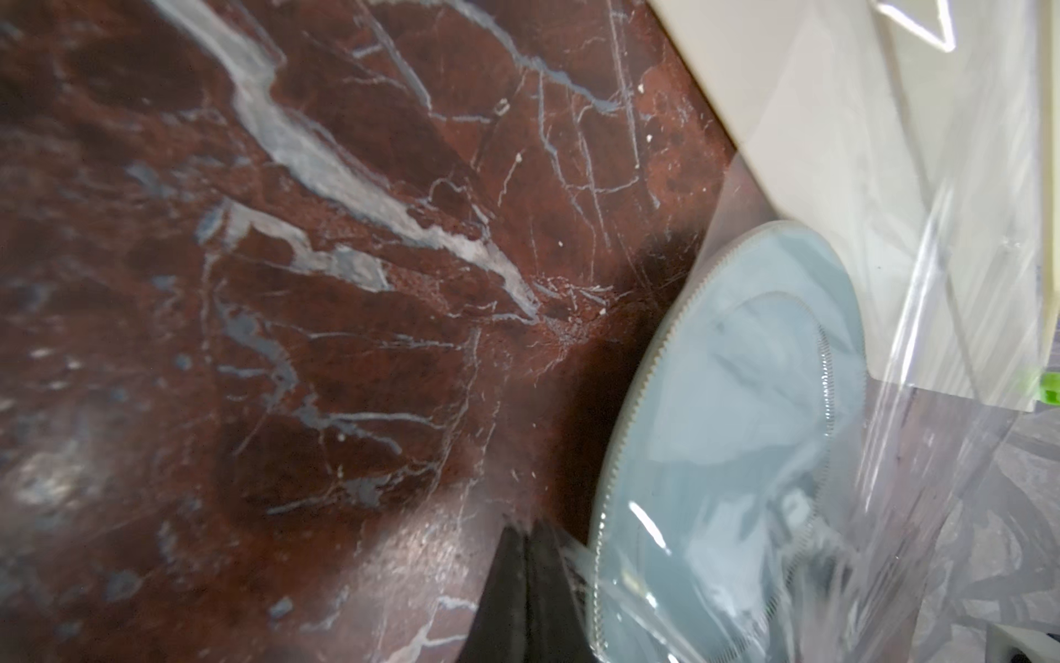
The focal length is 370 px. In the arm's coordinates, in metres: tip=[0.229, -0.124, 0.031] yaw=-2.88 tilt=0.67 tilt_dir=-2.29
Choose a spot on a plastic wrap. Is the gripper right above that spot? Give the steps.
Plastic wrap: at (815, 415)
Where the gripper would land: (486, 496)
Offset right in the image: about 0.201 m
Offset up in the image: about -0.008 m, ignoring height (the point only appears above the landing spot because of the viewpoint)
Image right, in the arm's axes = (cos(yaw), sin(yaw)) = (cos(-2.88), sin(-2.88)) = (-0.966, -0.259)
Image up, in the arm's axes = (-sin(yaw), cos(yaw)) = (0.259, -0.966)
Move = offset right * image right + offset up * image up = 0.201 * (-0.966, -0.259) + (-0.008) * (0.259, -0.966) = (-0.196, -0.044) m
Goal = tip + move = (0.229, -0.124) + (-0.196, -0.044) = (0.033, -0.168) m
Length of the move = sqrt((-0.196)^2 + (-0.044)^2) = 0.201 m
Lined up (within 0.02 m)? 0.201 >= 0.02, so no
